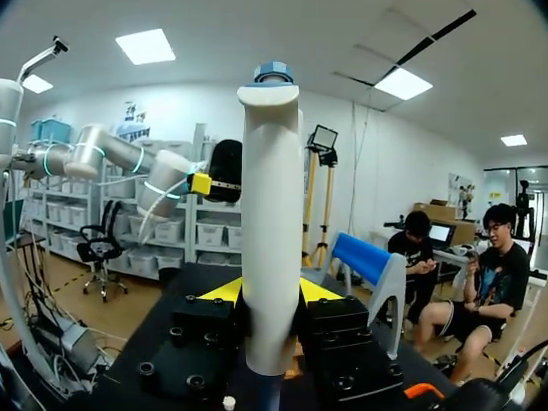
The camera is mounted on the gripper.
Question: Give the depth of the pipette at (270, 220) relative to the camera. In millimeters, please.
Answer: Approximately 77 millimeters.

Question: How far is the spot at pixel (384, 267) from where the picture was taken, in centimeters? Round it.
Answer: Approximately 34 centimeters.

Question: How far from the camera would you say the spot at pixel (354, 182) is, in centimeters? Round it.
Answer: Approximately 282 centimeters.

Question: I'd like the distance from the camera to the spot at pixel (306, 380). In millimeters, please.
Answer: Approximately 310 millimeters.

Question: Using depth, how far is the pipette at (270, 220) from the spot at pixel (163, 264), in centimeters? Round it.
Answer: Approximately 239 centimeters.

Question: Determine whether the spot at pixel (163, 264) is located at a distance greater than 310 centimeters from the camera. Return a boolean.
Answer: False

